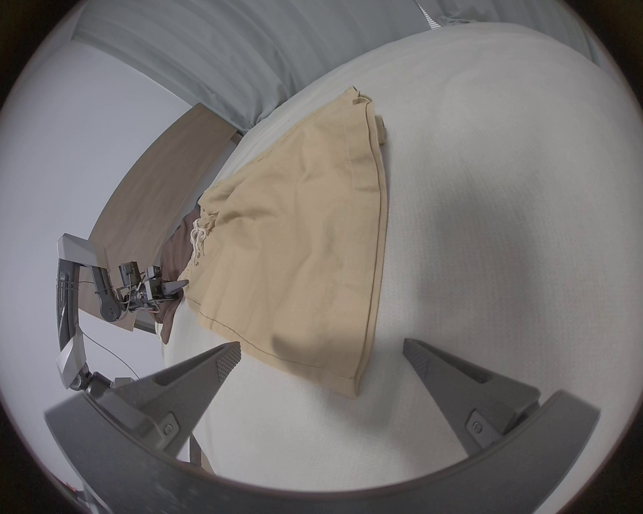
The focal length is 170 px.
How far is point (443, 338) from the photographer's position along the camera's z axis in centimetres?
6.3

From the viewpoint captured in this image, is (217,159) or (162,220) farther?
(217,159)

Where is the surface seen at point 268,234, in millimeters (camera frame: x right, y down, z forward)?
(-58, -26, 188)

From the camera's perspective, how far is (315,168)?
0.470 ft

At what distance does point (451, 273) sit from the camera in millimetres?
72

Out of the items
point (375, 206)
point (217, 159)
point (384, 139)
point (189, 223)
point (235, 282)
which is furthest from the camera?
point (217, 159)

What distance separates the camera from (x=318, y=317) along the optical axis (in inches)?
4.34

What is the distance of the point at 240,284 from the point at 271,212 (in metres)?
0.090

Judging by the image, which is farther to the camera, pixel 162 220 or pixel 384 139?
pixel 162 220

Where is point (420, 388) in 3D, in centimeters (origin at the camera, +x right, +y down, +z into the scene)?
(4.5, 5.9, 6.0)

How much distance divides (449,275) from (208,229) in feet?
1.484

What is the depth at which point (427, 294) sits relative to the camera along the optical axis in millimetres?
76

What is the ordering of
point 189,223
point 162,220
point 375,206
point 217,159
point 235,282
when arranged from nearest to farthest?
point 375,206, point 235,282, point 189,223, point 162,220, point 217,159

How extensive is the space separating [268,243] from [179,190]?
1053 mm

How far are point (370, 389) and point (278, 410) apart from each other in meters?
0.073

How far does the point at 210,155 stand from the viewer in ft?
3.094

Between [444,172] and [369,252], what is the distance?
7.3cm

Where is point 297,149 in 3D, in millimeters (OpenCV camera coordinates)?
(-22, -104, 150)

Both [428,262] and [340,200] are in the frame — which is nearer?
[428,262]

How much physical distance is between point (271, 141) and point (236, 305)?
45.2 cm

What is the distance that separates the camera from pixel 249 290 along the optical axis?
6.90 inches

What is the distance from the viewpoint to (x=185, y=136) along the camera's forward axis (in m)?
0.799

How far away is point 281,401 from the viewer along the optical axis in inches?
3.88
